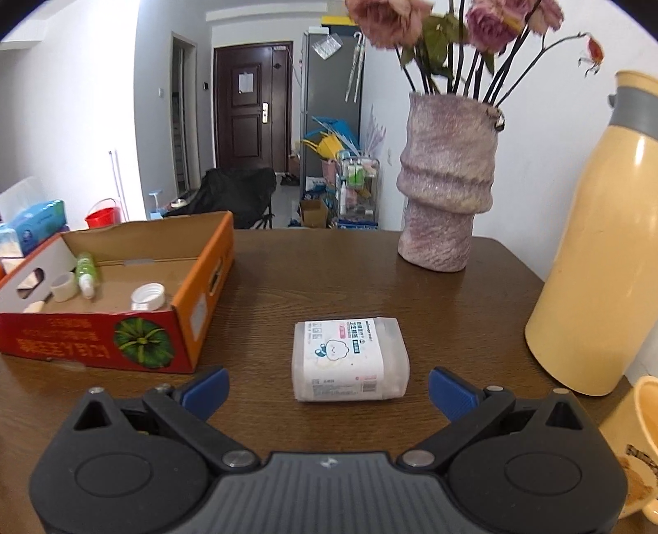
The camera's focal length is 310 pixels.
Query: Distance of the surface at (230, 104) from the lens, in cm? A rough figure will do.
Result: That's 368 cm.
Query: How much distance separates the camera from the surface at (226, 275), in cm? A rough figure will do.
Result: 38 cm.
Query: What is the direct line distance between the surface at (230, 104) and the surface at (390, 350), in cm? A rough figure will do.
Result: 474 cm
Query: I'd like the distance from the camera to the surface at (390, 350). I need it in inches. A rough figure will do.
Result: Roughly 9 in from the viewpoint.
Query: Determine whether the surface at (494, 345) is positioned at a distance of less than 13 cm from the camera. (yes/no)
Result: no
